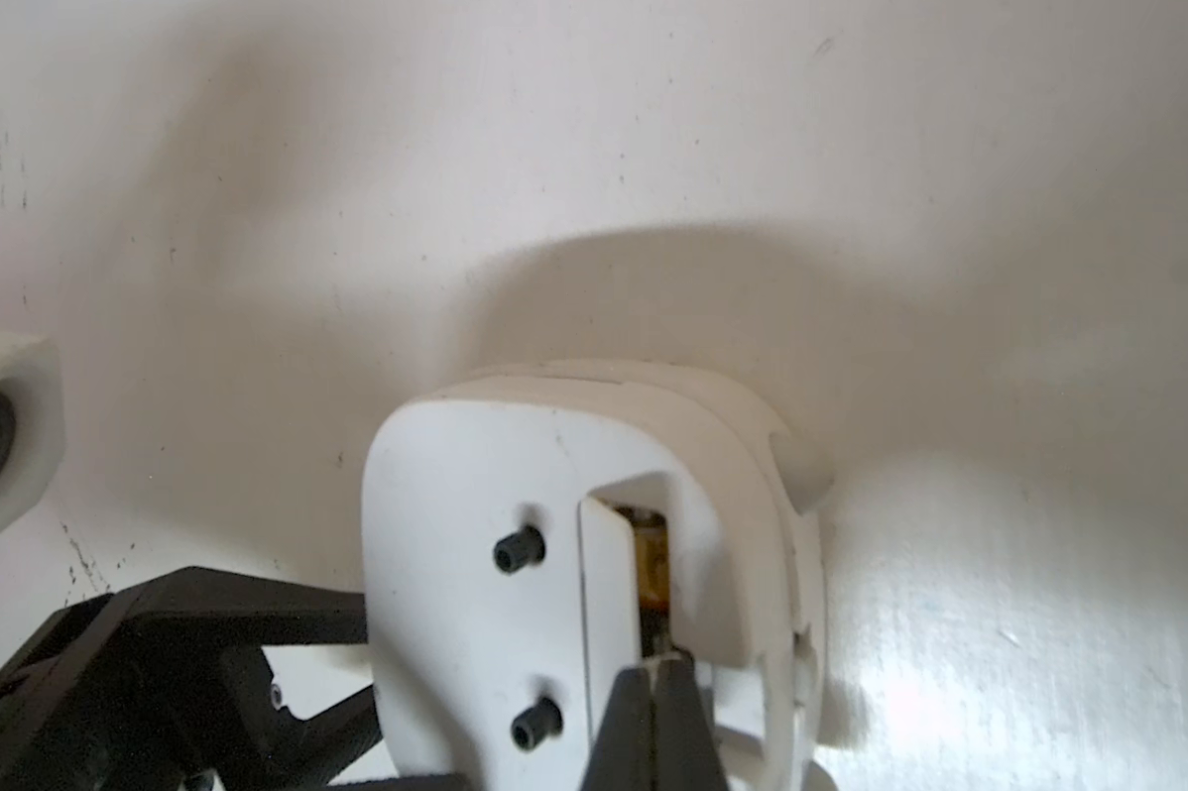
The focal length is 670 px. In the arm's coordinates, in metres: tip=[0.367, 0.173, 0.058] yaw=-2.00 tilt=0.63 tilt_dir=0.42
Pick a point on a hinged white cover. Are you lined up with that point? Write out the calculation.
Hinged white cover: pixel (608, 599)
Where the gripper would land if it went straight down: (756, 579)
Gap right in the picture ≈ -0.010 m
Gap up in the picture ≈ 0.010 m (measured in the arm's xy plane; from this camera angle, the point appears below the landing spot)
Picture right, in the arm's axes = (cos(yaw), sin(yaw)) = (cos(-2.00), sin(-2.00)) = (-0.416, -0.909)
Picture up, in the arm's axes = (-sin(yaw), cos(yaw)) = (0.909, -0.416)
Move = gap right * picture right + gap up * picture up = -0.010 * (-0.416, -0.909) + 0.010 * (0.909, -0.416) = (0.013, 0.005) m
Goal = tip + move = (0.367, 0.173) + (0.013, 0.005) = (0.380, 0.178) m
Distance to move = sqrt(0.013^2 + 0.005^2) = 0.014 m
Lined up (within 0.02 m)? 0.014 < 0.02, so yes
